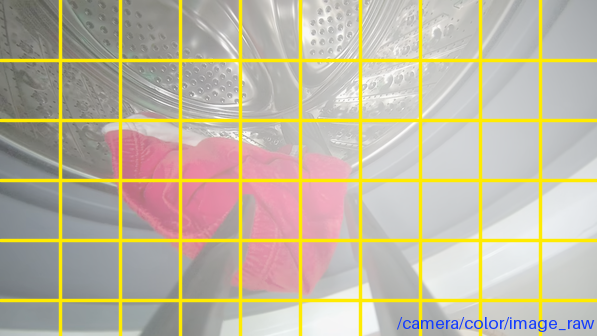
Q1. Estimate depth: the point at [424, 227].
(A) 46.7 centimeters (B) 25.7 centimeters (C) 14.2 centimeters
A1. (C) 14.2 centimeters

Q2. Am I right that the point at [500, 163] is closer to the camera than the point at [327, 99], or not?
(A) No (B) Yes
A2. (B) Yes

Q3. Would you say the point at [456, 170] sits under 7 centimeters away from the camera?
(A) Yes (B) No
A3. (B) No

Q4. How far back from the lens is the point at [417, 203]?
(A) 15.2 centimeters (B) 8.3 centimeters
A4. (A) 15.2 centimeters

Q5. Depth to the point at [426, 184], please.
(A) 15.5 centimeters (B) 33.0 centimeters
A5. (A) 15.5 centimeters

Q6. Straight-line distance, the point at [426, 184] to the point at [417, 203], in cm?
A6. 1.5 centimeters

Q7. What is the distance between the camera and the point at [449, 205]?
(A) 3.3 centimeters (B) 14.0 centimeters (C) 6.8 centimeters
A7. (B) 14.0 centimeters

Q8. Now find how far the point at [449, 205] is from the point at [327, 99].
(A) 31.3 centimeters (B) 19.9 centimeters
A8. (A) 31.3 centimeters

